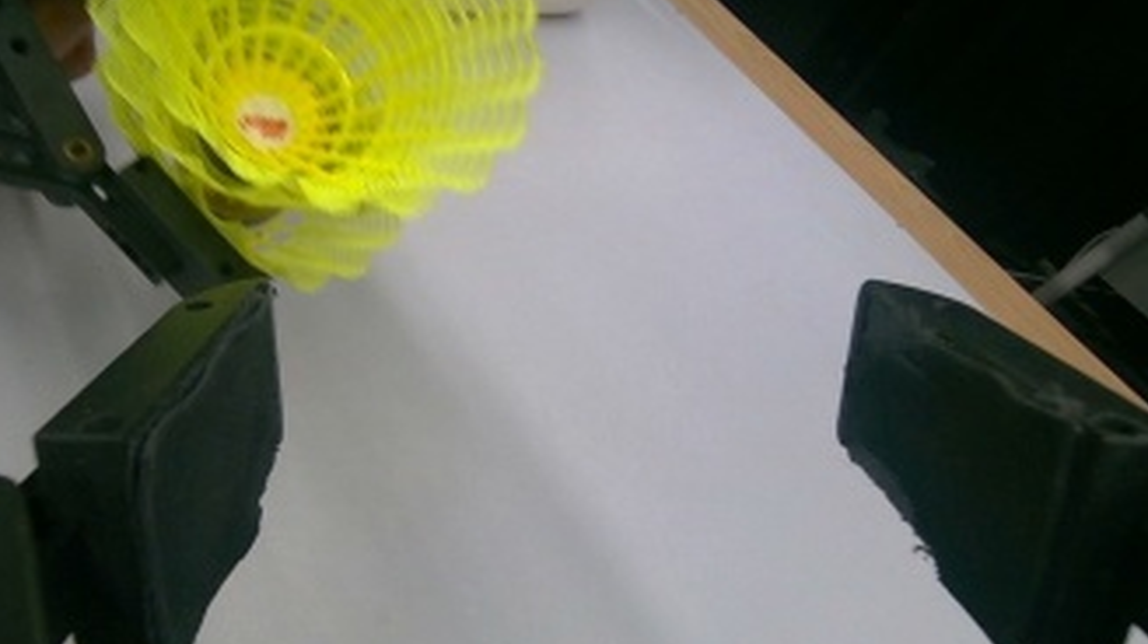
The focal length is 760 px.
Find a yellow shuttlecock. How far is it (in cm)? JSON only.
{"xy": [313, 12], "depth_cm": 18.4}
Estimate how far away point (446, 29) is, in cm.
18.2
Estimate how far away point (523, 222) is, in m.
0.317
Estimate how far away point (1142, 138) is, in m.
1.359
